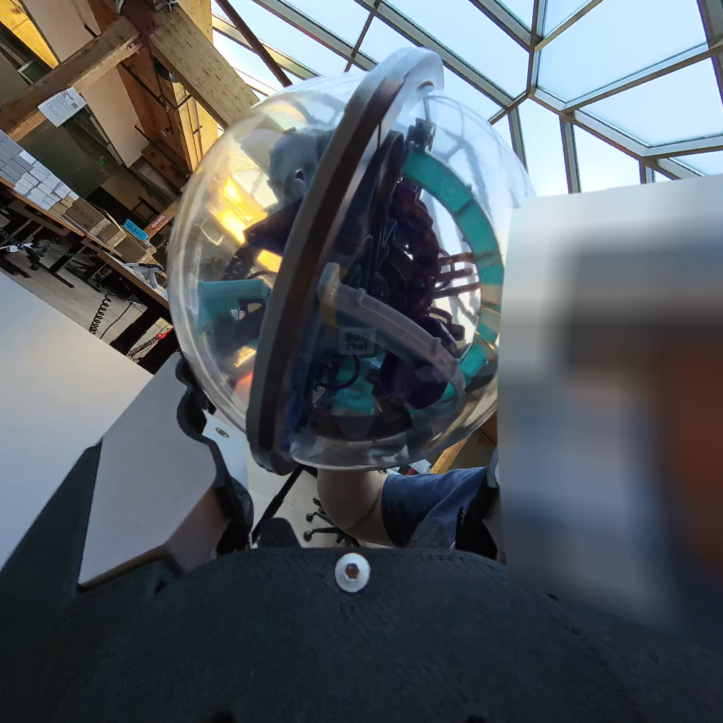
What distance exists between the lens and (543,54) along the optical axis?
3.81m

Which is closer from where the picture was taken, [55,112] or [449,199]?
[449,199]

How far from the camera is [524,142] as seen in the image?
15.945ft

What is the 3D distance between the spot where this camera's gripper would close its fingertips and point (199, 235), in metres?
0.08

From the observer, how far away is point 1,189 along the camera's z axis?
2148mm

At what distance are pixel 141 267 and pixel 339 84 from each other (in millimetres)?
1948

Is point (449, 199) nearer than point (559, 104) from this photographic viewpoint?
Yes

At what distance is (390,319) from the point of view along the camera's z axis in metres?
0.09

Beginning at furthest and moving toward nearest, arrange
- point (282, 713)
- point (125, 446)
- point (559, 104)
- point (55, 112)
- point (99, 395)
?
point (559, 104) → point (55, 112) → point (99, 395) → point (125, 446) → point (282, 713)

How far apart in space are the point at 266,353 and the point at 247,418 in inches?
0.84

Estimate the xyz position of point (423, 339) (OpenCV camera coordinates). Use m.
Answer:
(0.018, -0.007, 0.088)

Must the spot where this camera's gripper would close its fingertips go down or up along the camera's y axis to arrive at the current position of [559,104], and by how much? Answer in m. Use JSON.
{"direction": "up", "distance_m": 3.530}

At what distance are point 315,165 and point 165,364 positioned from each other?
0.277ft

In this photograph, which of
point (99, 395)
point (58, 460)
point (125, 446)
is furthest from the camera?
point (99, 395)

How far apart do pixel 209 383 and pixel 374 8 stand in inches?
230.00

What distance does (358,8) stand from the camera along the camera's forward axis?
153.71 inches

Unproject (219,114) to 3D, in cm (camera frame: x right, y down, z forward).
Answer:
(-177.3, -308.4, 378.4)

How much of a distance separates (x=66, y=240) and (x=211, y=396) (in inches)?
213.17

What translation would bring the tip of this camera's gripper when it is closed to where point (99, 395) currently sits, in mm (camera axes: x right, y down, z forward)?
(-368, 63, 274)

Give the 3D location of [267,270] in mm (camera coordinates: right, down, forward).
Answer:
(-28, -27, 91)

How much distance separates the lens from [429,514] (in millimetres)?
363

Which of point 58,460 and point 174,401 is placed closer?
point 174,401

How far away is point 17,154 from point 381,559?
141.74 inches

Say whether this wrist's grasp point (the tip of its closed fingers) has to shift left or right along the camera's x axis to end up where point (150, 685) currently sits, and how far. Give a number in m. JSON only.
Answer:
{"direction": "left", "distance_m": 0.027}

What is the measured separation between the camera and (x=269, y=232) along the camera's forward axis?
0.09m

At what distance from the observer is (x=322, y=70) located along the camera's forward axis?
4.85m

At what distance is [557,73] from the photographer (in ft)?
12.79
